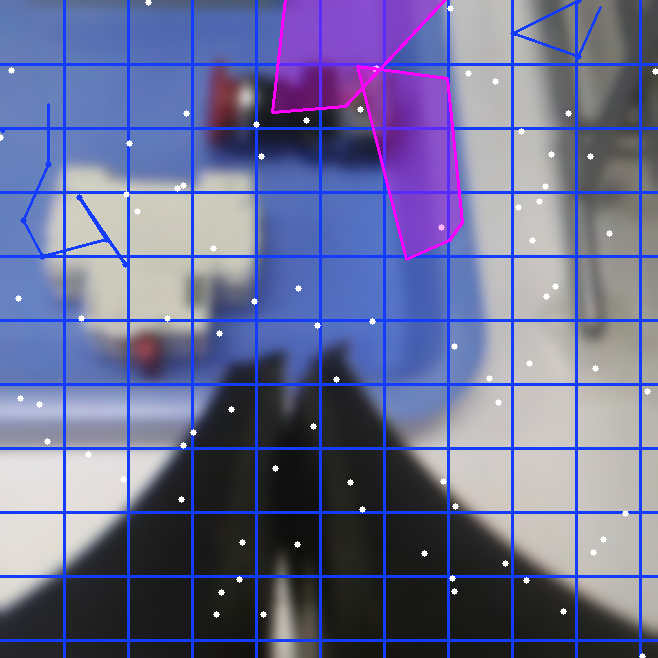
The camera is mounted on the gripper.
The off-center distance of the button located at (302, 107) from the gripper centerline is 13 millimeters right.
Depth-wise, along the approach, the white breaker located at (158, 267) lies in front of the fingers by 209 millimeters.
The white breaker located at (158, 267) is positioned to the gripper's left.
